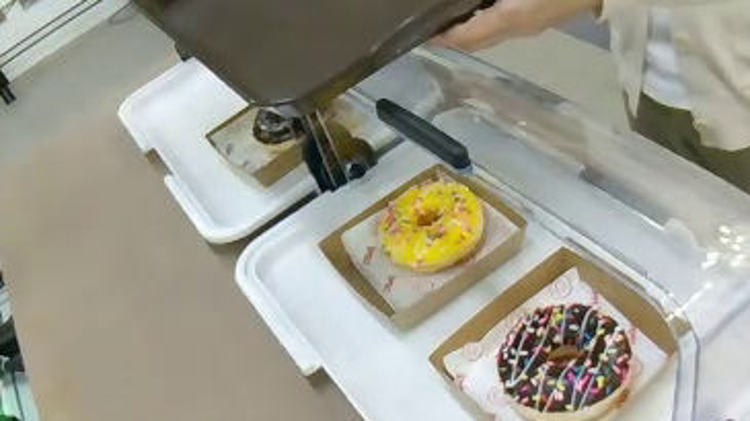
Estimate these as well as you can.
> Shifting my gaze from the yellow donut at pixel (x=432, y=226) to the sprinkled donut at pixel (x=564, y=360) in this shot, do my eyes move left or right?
right
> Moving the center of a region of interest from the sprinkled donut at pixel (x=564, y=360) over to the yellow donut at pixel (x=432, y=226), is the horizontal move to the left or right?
left
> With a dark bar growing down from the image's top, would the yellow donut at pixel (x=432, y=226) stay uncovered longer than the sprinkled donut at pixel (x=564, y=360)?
no
